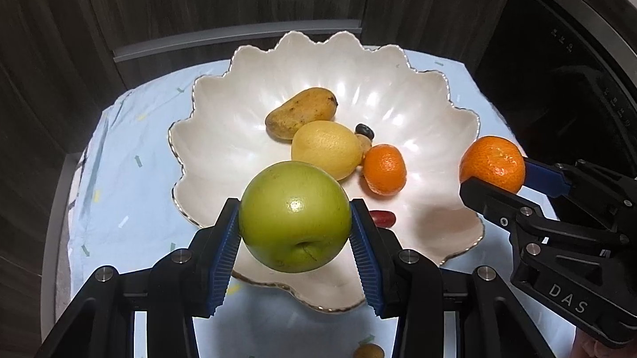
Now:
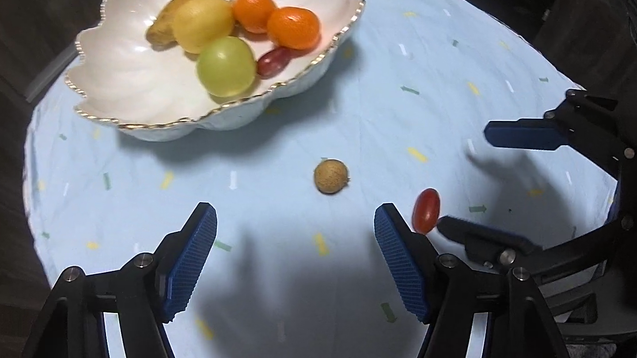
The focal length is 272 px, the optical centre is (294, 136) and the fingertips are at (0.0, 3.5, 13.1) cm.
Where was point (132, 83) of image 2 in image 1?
[235, 165]
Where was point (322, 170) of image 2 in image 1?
[365, 353]
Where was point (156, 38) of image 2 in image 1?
[277, 129]
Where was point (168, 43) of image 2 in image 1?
[286, 139]
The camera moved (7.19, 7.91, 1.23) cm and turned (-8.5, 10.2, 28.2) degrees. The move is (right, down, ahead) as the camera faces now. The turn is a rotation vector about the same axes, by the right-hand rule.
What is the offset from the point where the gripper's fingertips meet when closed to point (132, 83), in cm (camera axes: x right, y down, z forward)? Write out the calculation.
Match in image 1: (235, 165)
Lens distortion: too large to triangulate
Estimated depth ≈ 23.3 cm
Right of the camera ≈ -16.2 cm
Down from the camera ≈ -5.3 cm
From the fingertips = (right, down, depth) - fingertips = (-16.2, -5.3, 23.3) - (0.0, 3.5, 13.1) = (-16.2, -8.8, 10.2) cm
Between the fingers? no
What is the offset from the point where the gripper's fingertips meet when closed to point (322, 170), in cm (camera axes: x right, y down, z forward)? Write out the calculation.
Match in image 1: (365, 353)
Lens distortion: too large to triangulate
Estimated depth ≈ 17.2 cm
Right of the camera = (x - centre x) · depth / focal length = (322 - 294) · 17.2 / 272 = 1.8 cm
Down from the camera = (y - centre y) · depth / focal length = (170 - 136) · 17.2 / 272 = 2.1 cm
From the fingertips = (right, down, depth) - fingertips = (1.8, 2.1, 17.2) - (0.0, 3.5, 13.1) = (1.8, -1.4, 4.1) cm
Between the fingers? no
